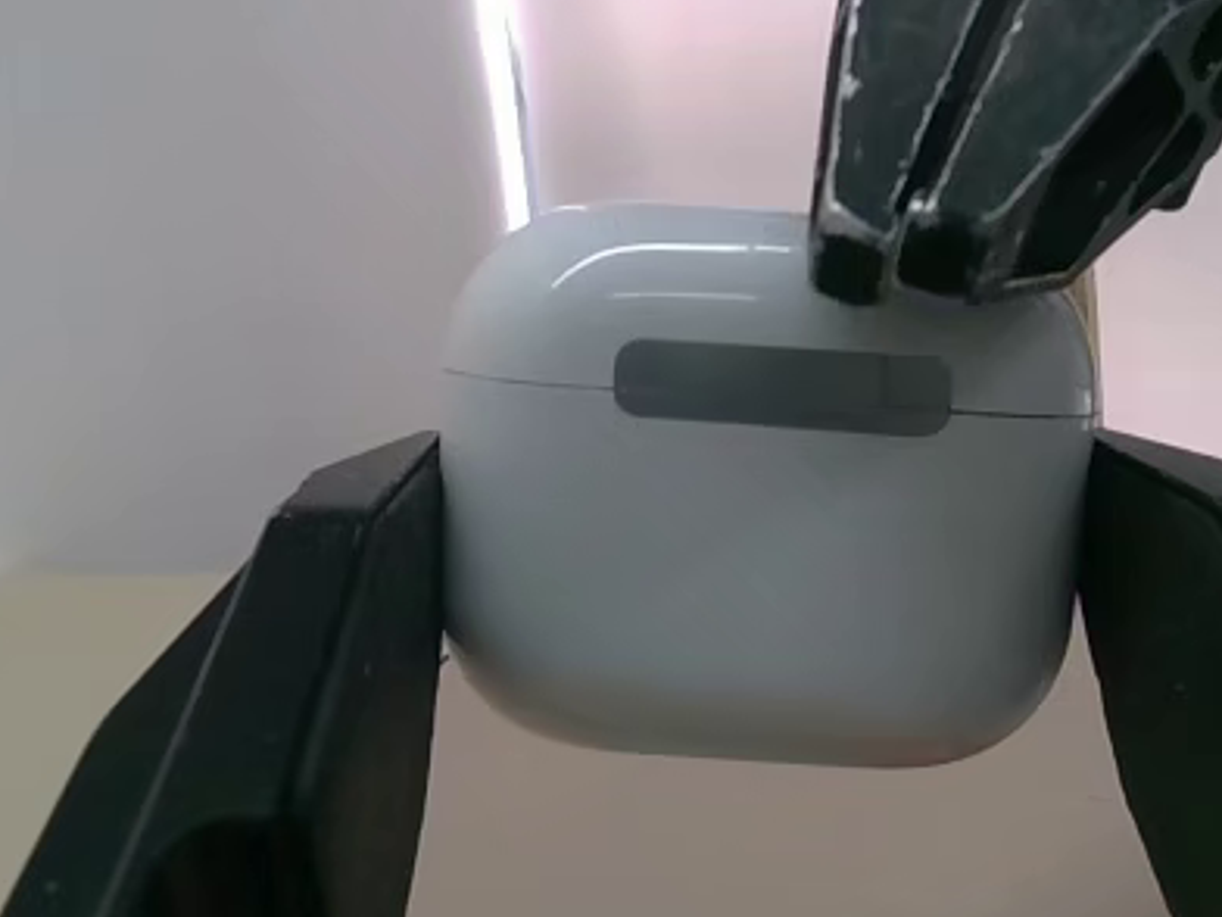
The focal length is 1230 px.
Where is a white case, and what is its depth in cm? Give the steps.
Location: (759, 516)
Edge pixels: (445, 462), (1079, 510)
Span in pixels = √((1079 − 445)² + (510 − 462)²) = 636 px
True span ≈ 4.7 cm
Distance from the camera = focal length × true span / span in pixels = 1230 × 4.7 / 636 = 9.1 cm
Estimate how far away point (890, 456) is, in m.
0.09
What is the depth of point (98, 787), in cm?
6.3
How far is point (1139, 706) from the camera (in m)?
0.08
